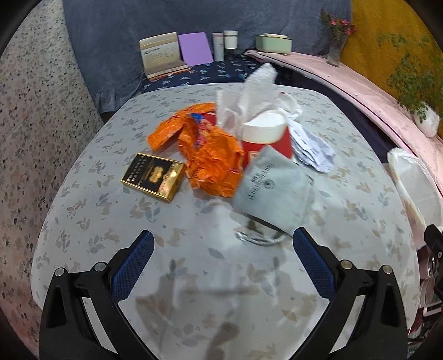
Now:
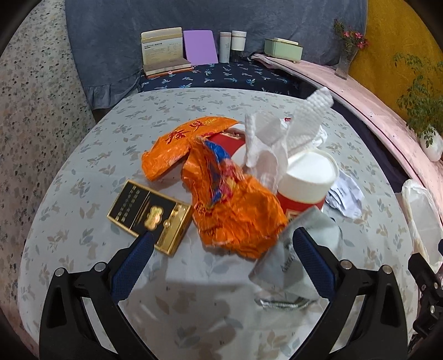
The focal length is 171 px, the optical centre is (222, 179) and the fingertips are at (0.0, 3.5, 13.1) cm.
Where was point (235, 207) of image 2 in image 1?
[209, 150]
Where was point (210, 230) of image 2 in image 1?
[194, 172]
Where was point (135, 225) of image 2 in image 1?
[142, 181]
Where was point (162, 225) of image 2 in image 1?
[162, 178]
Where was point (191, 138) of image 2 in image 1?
[183, 115]
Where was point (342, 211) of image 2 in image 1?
[315, 167]
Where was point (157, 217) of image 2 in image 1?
[159, 173]
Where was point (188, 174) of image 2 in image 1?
[182, 142]
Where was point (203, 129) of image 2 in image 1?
[193, 111]
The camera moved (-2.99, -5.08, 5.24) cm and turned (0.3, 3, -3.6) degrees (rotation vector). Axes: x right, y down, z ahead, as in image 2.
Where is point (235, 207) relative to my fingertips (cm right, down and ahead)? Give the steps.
Same point in image 1: (209, 150)
Lens distortion: small
Without the rotation = (209, 150) rotated by (-0.3, -3, 3.6) degrees = (202, 150)
Shift in y = 150 - 207 = -57 px
Pixels from centre = 150 - 179 = -29 px
Depth = (focal length * move down - pixels from centre * move ahead) / shift = (171 * (-5.08) - (-29) * 5.24) / (-57) = (-868.68 - (-151.96)) / (-57) = -716.72 / (-57) = 12.6 cm
Right of the camera = (x - centre x) * depth / focal length = (235 - 222) * 12.6 / 171 = 1.0 cm
Down from the camera = (y - centre y) * depth / focal length = (207 - 179) * 12.6 / 171 = 2.1 cm
Offset = (right, down, depth) - fingertips = (1.0, 2.1, 12.6) - (0.0, 3.5, 13.1) = (1.0, -1.4, -0.5) cm
Would closing now pinch that exact spot? maybe
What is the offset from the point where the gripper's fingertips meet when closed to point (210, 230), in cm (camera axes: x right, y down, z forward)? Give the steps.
Same point in image 1: (194, 172)
Lens distortion: small
Without the rotation = (194, 172) rotated by (-0.3, -3, 3.6) degrees = (185, 171)
Shift in y = 171 - 230 = -59 px
Pixels from centre = 171 - 179 = -8 px
Depth = (focal length * move down - pixels from centre * move ahead) / shift = (171 * (-5.08) - (-8) * 5.24) / (-59) = (-868.68 - (-41.92)) / (-59) = -826.76 / (-59) = 14.0 cm
Right of the camera = (x - centre x) * depth / focal length = (210 - 222) * 14.0 / 171 = -1.0 cm
Down from the camera = (y - centre y) * depth / focal length = (230 - 179) * 14.0 / 171 = 4.2 cm
Offset = (right, down, depth) - fingertips = (-1.0, 4.2, 14.0) - (0.0, 3.5, 13.1) = (-1.0, 0.7, 0.9) cm
Would closing now pinch that exact spot? maybe
